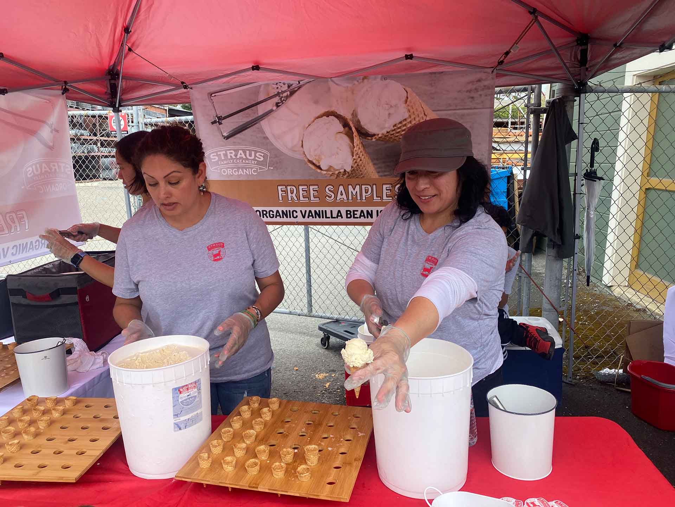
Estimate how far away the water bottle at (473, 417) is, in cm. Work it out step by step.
Edge pixels: (470, 394), (470, 446)
Physical span ≈ 14.7 cm
Span in the image = 446 - 394 = 52 px
Focal length ≈ 490 px
Distance = focal length * physical span / span in the image = 490 * 14.7 / 52 = 138.5 cm
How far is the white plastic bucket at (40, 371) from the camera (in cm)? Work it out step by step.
Edge pixels: (40, 339), (40, 397)
Physical span ≈ 22.1 cm
Span in the image = 397 - 339 = 58 px
Distance = focal length * physical span / span in the image = 490 * 22.1 / 58 = 186.7 cm
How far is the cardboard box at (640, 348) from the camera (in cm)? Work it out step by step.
Edge pixels: (662, 321), (624, 371)
Physical span ≈ 46.3 cm
Span in the image = sqrt((662 - 624)^2 + (371 - 321)^2) = 63 px
Distance = focal length * physical span / span in the image = 490 * 46.3 / 63 = 360.1 cm
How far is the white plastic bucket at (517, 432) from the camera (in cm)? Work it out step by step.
Edge pixels: (521, 384), (521, 480)
Physical span ≈ 23.7 cm
Span in the image = 480 - 384 = 96 px
Distance = focal length * physical span / span in the image = 490 * 23.7 / 96 = 121.0 cm
